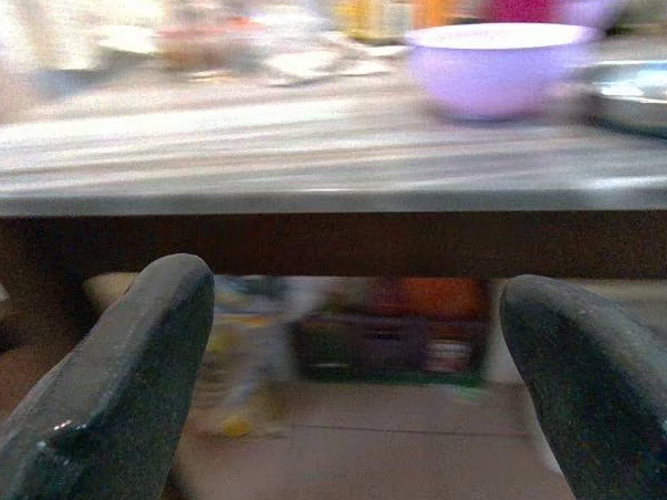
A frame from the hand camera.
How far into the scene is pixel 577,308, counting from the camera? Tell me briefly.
Looking through the camera, pixel 577,308 is about 7.7 centimeters away.
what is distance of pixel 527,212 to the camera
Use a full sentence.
From the look of it, pixel 527,212 is 27.5 centimeters from the camera.
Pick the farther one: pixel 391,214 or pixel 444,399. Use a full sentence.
Between pixel 391,214 and pixel 444,399, the more distant from the lens is pixel 444,399.
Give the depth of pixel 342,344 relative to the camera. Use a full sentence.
From where the picture was taken, pixel 342,344 is about 99.6 centimeters away.
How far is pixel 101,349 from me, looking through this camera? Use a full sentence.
From the look of it, pixel 101,349 is 6.4 centimeters from the camera.
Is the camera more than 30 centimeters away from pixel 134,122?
Yes.
